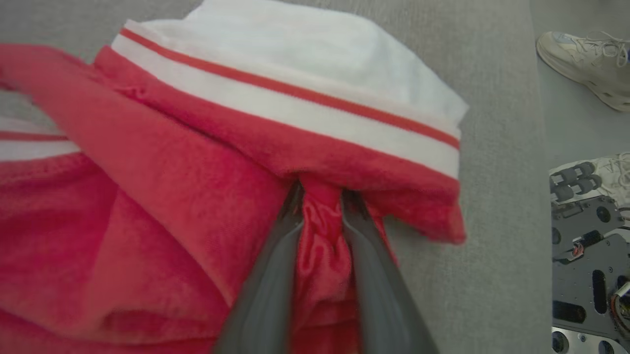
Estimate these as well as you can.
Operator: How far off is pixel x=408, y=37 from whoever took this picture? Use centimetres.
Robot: 17.7 cm
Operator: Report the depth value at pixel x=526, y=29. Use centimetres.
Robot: 19.9 cm
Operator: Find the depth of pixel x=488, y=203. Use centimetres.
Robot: 14.1 cm
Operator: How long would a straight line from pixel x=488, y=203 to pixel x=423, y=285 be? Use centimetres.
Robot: 6.7 cm
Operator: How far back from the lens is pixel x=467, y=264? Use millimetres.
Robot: 125 mm
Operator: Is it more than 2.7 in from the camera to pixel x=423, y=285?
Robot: yes
